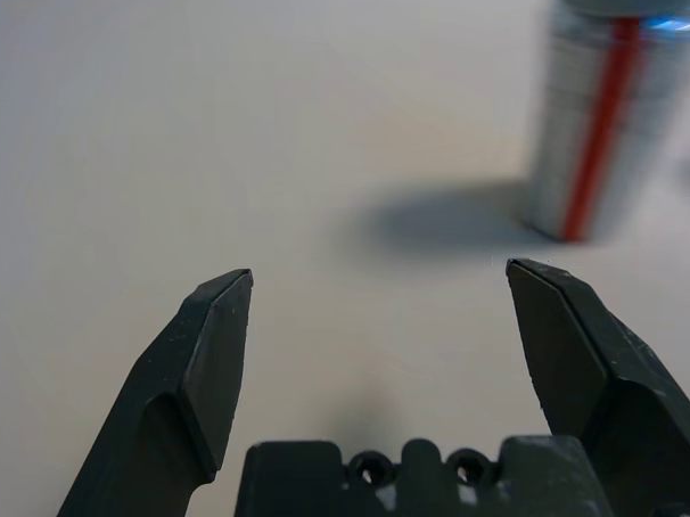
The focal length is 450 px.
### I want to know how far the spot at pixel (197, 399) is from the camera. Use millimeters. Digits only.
81

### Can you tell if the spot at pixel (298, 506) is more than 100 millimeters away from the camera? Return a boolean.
false

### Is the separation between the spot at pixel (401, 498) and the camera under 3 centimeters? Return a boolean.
false

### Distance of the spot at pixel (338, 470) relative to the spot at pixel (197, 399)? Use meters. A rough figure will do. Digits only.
0.03

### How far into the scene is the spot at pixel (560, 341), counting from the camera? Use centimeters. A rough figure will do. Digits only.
9

